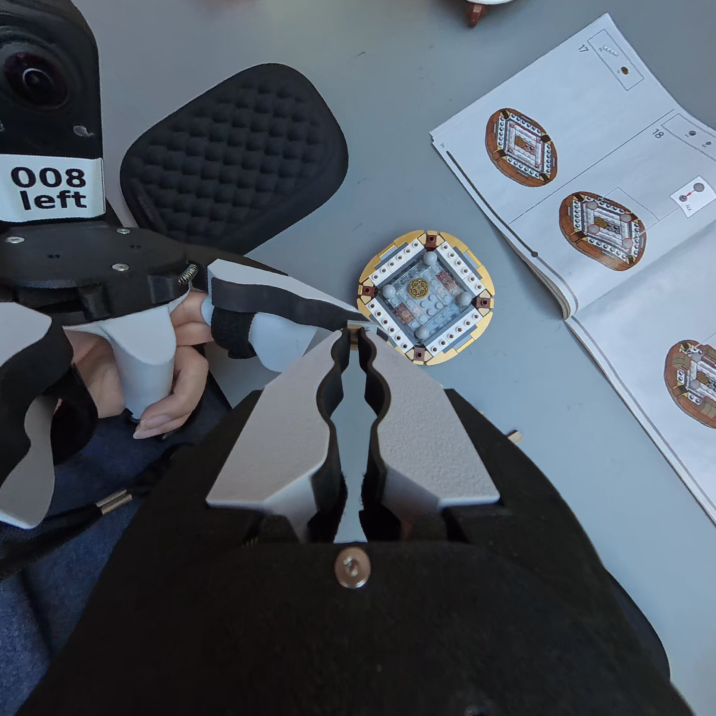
please estimate depth for point [459, 258]
Answer in millimeters.
=> 233
please estimate depth for point [29, 666]
Answer in millimeters.
=> 127
please estimate depth for point [471, 528]
Answer in millimeters.
=> 59
please estimate depth for point [238, 643]
Answer in millimeters.
=> 42
please estimate depth for point [470, 251]
Answer in millimeters.
=> 250
please estimate depth for point [570, 58]
Answer in millimeters.
=> 252
Please compute the straight-line distance between point [470, 251] and point [471, 528]. Answer in millimeters.
=> 238
